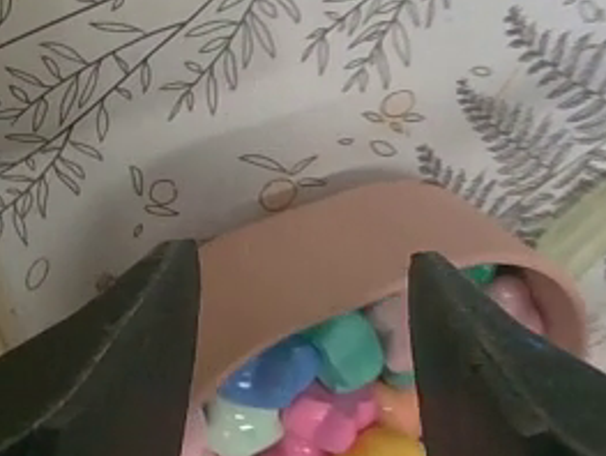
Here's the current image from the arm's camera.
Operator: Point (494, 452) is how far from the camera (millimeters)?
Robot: 81 millimeters.
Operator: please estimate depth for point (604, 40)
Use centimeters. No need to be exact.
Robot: 22 centimeters.
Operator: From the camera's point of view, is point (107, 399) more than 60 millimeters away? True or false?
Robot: True.
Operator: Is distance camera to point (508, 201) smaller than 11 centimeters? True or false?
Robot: False.
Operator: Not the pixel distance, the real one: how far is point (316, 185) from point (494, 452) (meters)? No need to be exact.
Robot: 0.13 meters.
